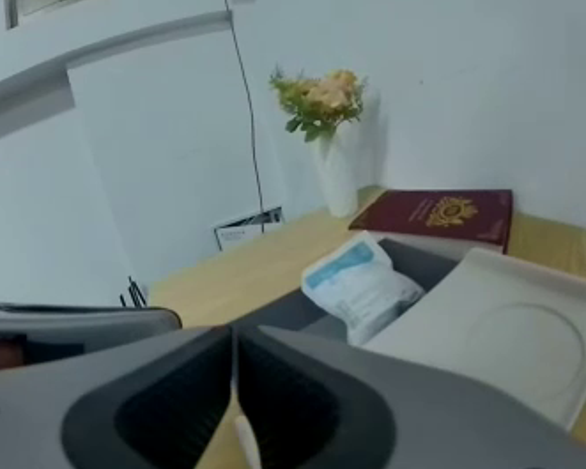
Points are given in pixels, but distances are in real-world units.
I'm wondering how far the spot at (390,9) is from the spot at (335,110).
23.5cm
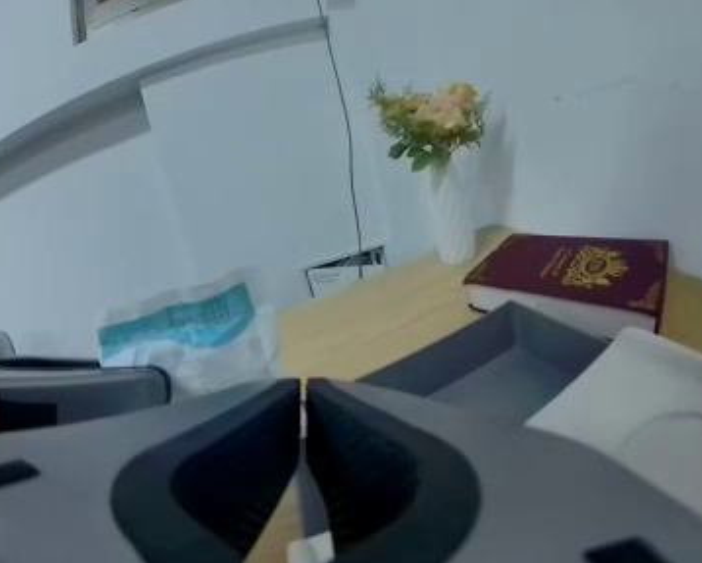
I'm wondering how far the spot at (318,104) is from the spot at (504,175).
62.9cm
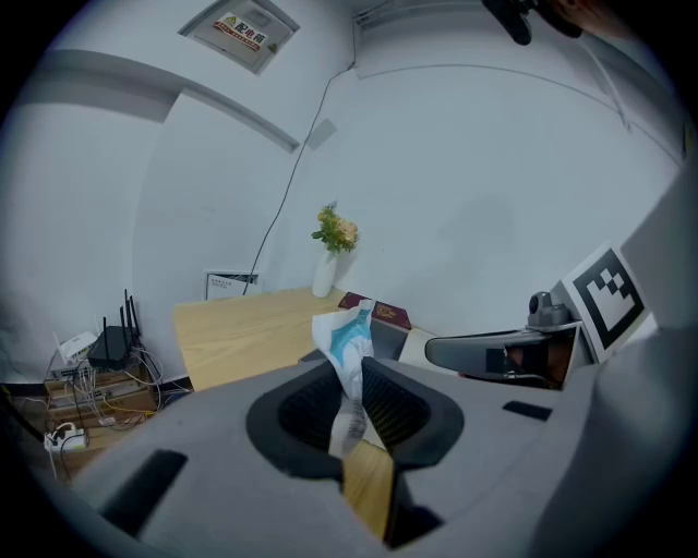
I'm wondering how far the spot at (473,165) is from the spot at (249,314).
88.7cm
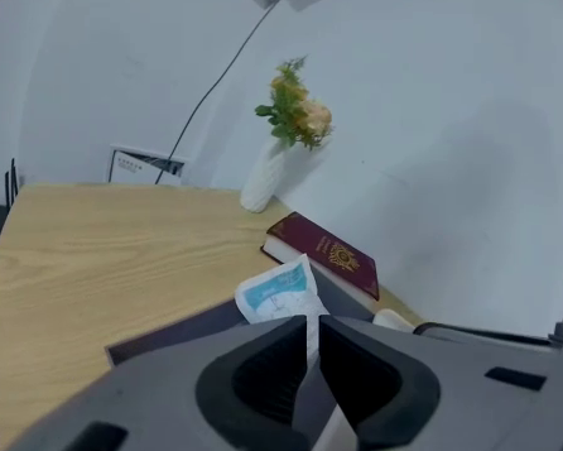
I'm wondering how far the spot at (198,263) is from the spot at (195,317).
12.8cm
